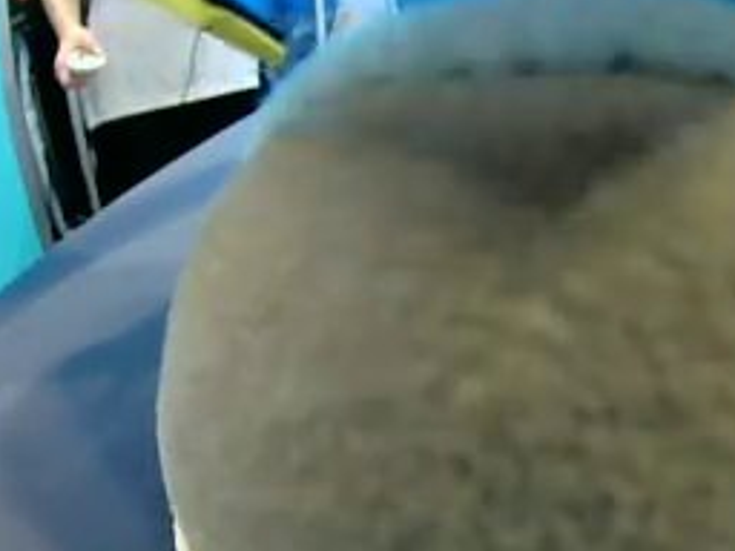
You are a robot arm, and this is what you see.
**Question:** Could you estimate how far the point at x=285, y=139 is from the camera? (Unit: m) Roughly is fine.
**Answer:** 0.05 m.

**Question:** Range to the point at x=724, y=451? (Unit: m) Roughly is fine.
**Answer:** 0.03 m.

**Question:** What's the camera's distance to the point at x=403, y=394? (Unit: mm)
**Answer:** 42 mm.

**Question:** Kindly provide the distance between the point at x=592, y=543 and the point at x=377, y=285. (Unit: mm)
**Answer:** 24 mm.

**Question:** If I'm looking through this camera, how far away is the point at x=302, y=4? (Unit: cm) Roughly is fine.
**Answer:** 199 cm.

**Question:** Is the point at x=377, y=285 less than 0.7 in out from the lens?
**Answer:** No.

